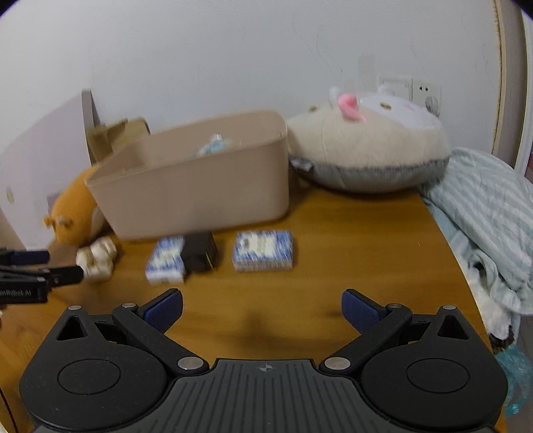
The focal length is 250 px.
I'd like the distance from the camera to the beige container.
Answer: I'd say 11.0 in.
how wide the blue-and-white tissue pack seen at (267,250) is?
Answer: I'd say 2.6 in.
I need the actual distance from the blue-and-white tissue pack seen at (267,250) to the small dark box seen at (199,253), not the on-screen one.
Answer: Close to 2.9 in.
